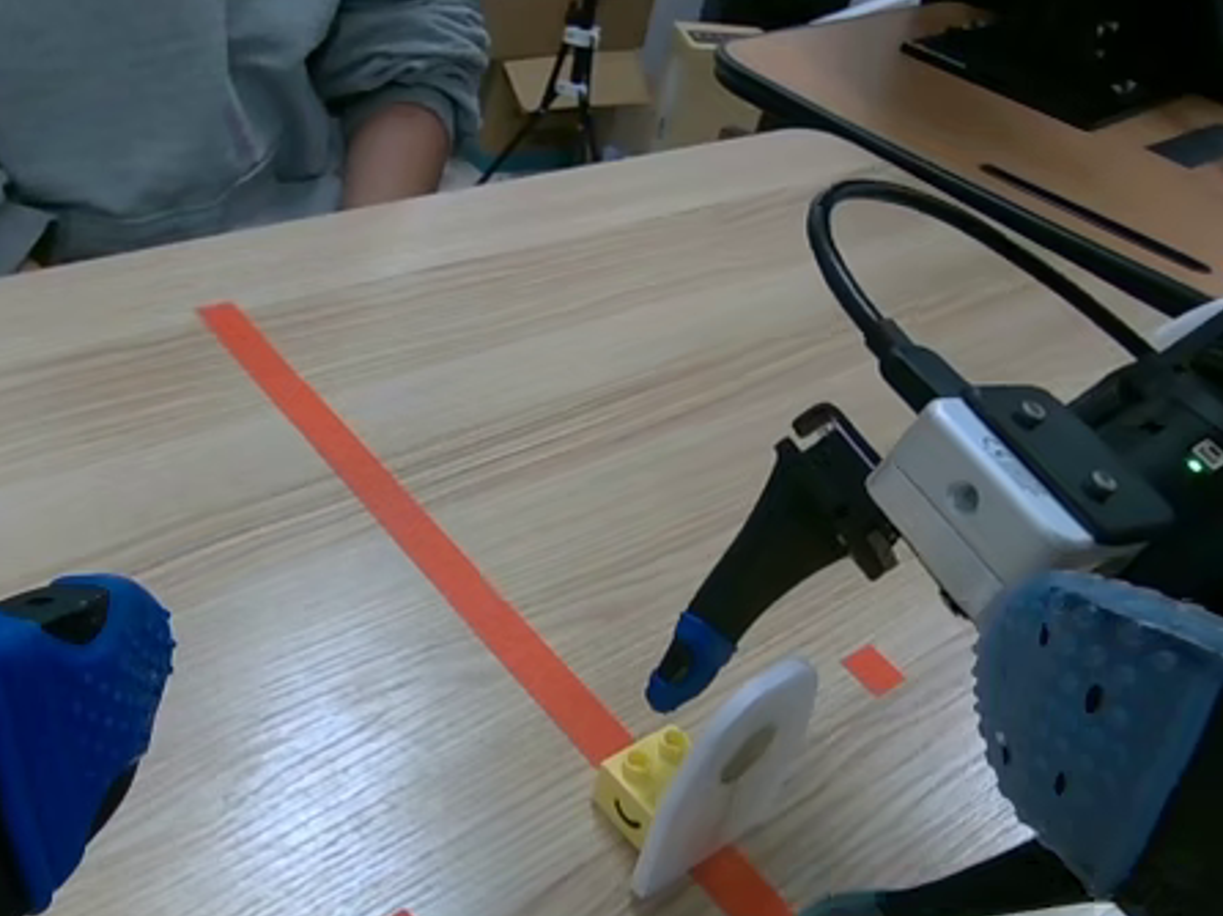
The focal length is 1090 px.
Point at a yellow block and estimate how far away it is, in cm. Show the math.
Position in the image: (629, 788)
Opposite edges: (612, 823), (655, 734)
Size in the image = sqrt((655 - 612)**2 + (823 - 734)**2) = 99 px
Actual size ~ 3.1 cm
Distance = focal length * actual size / size in the image = 1090 * 3.1 / 99 = 34.1 cm
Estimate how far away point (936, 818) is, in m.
0.368
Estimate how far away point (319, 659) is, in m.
0.379
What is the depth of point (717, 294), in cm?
60.7
